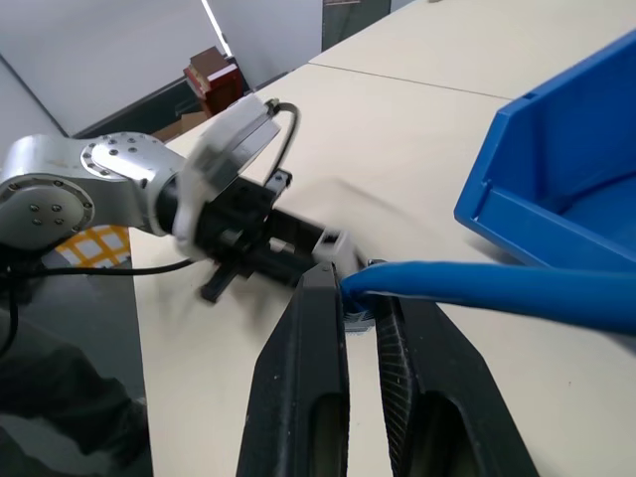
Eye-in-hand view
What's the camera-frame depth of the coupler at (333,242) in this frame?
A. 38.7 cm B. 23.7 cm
B. 23.7 cm
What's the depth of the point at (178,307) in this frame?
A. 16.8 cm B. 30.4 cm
B. 30.4 cm
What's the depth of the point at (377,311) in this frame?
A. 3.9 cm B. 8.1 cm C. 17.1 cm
B. 8.1 cm
